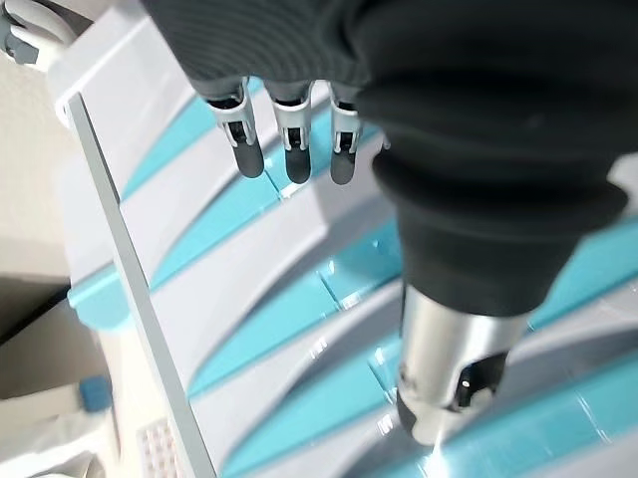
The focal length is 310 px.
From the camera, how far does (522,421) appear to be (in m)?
0.18

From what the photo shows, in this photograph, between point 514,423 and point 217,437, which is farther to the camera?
point 217,437

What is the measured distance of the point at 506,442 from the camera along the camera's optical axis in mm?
181

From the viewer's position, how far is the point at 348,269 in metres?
0.23

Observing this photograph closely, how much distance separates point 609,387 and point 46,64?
0.72 meters

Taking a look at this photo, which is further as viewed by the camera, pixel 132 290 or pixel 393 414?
pixel 132 290

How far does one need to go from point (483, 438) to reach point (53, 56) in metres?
0.69

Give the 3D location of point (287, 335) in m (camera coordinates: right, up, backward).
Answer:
(-0.020, -0.058, -0.242)

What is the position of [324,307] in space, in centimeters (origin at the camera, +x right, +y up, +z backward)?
(0.9, -3.5, -23.4)

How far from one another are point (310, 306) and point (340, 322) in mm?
27

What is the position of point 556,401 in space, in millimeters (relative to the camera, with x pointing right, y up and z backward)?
(142, -81, -176)

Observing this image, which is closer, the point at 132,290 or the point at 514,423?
the point at 514,423

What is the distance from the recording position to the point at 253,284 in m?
0.26

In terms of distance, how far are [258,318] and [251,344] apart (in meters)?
0.02

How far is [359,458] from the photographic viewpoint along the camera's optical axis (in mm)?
209

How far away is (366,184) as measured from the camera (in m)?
0.24

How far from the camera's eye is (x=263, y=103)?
0.28 metres

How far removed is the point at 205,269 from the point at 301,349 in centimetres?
12.1

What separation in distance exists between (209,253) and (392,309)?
17.5 cm

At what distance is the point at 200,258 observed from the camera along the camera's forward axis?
291 millimetres

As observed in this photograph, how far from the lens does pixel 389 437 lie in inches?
8.01
